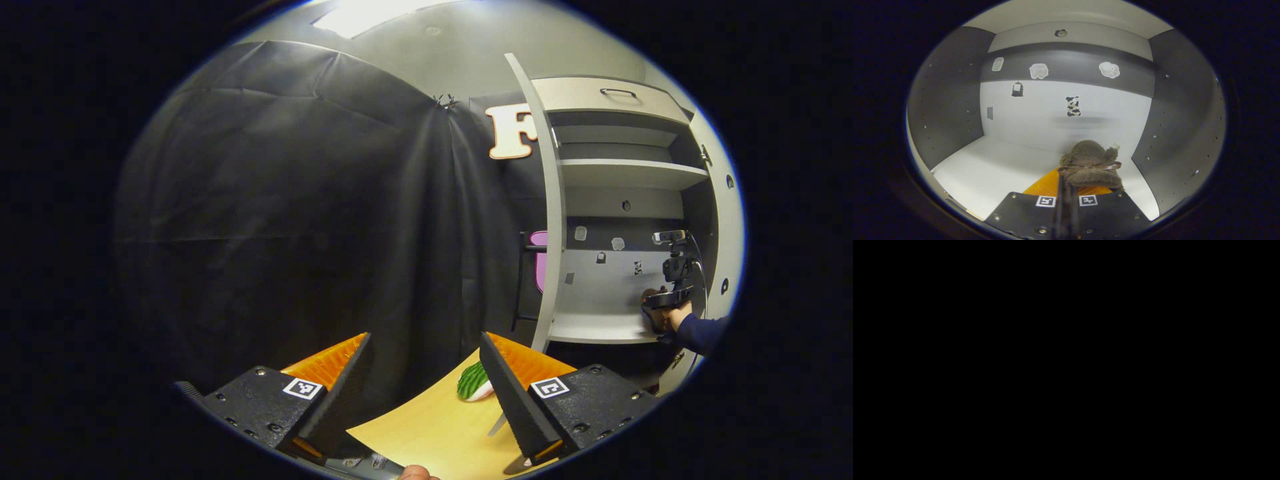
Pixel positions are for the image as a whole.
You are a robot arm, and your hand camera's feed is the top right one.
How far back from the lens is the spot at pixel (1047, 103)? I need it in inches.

Around 10.5 inches

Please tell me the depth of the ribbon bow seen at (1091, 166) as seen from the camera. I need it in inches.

Around 4.3 inches

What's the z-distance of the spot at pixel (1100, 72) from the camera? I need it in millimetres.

Around 227 millimetres

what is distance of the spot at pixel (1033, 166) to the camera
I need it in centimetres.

Around 22.9 centimetres

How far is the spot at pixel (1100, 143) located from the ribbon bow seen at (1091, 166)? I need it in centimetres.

Around 19.2 centimetres

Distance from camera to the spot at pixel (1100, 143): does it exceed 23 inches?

No

